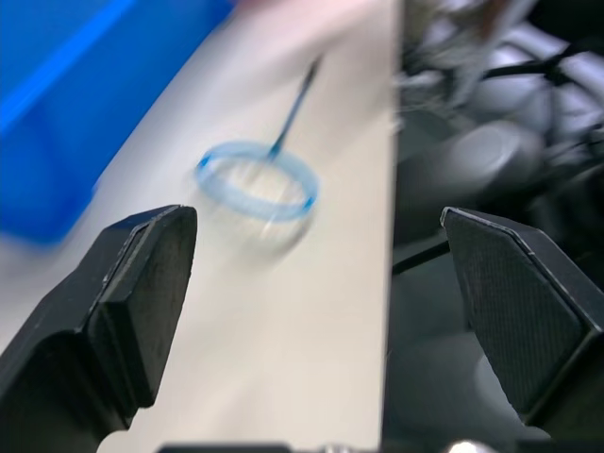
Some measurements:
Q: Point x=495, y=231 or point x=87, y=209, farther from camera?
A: I think point x=87, y=209.
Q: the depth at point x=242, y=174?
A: It's about 221 millimetres away.
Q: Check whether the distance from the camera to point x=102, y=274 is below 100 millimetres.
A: yes
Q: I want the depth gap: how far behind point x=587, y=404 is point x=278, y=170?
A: 169 millimetres more distance.
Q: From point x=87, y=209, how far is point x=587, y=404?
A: Looks like 216 millimetres.
